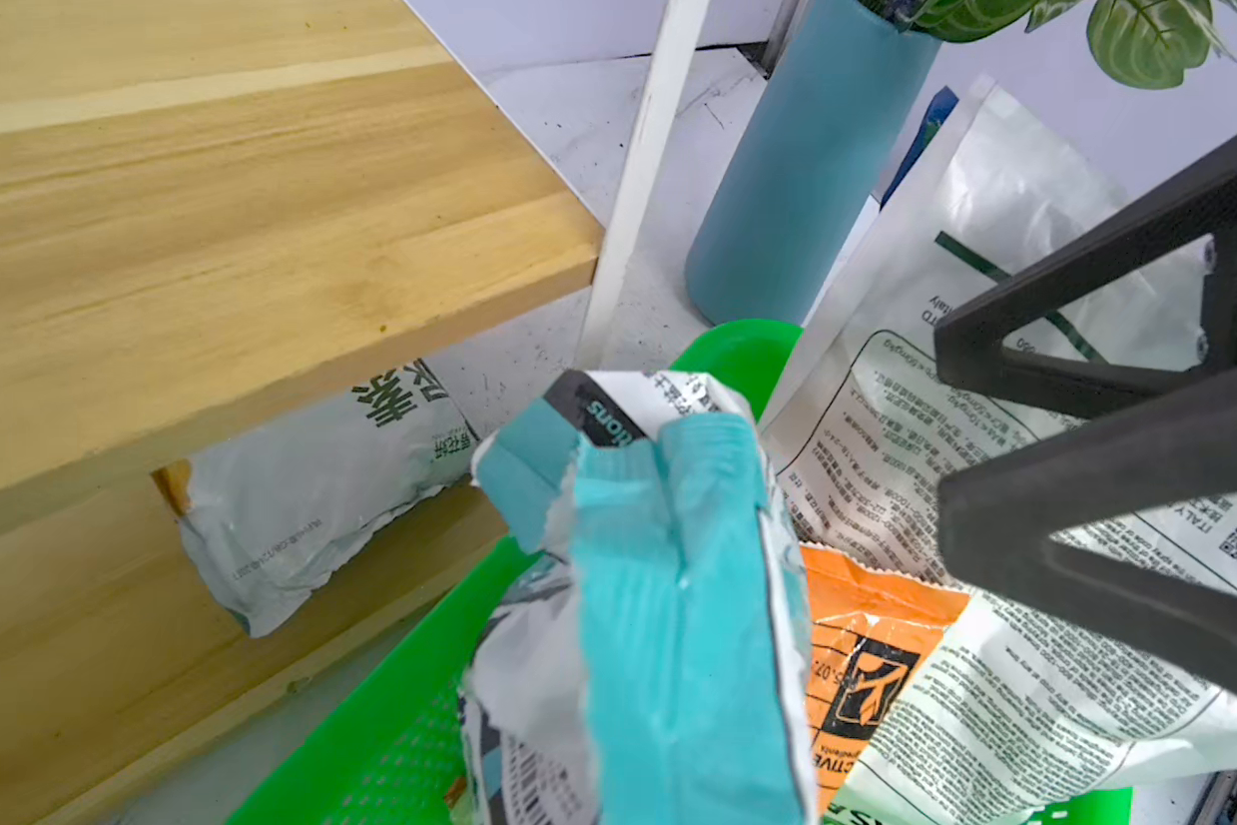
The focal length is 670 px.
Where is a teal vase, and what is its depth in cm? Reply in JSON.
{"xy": [850, 72], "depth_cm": 35.1}
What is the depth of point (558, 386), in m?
0.124
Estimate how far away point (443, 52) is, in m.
0.215
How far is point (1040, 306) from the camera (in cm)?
14.9
